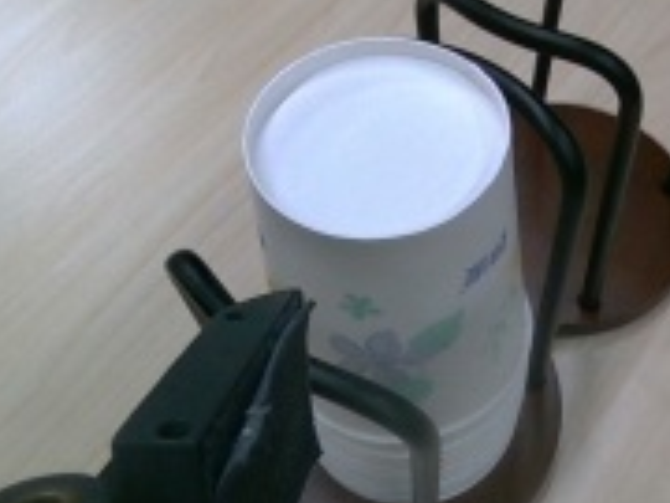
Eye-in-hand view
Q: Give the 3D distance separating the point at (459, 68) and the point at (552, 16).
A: About 13.7 centimeters.
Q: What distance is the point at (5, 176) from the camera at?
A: About 36.3 centimeters.
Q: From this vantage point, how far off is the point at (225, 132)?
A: About 36.5 centimeters.
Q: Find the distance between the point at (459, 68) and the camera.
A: About 17.2 centimeters.
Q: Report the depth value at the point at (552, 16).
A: About 29.0 centimeters.
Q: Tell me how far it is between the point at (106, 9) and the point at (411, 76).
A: About 28.6 centimeters.
